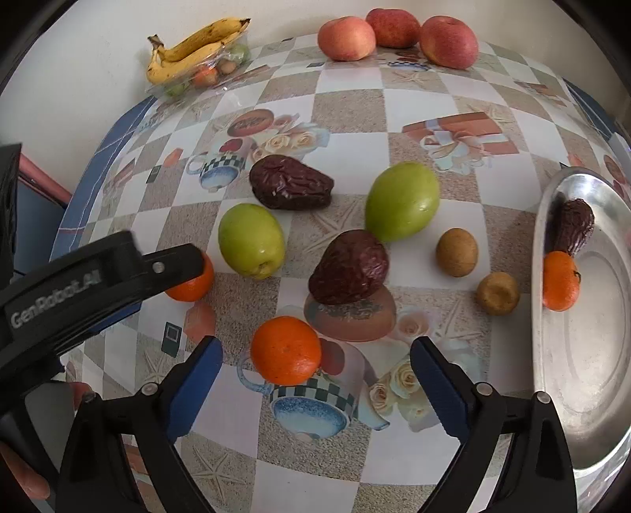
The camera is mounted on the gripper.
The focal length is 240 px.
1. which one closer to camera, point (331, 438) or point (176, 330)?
Point (331, 438)
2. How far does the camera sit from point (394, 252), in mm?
~137 millimeters
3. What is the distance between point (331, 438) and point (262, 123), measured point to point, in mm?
~257 millimeters
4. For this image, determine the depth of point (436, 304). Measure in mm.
~123 millimeters
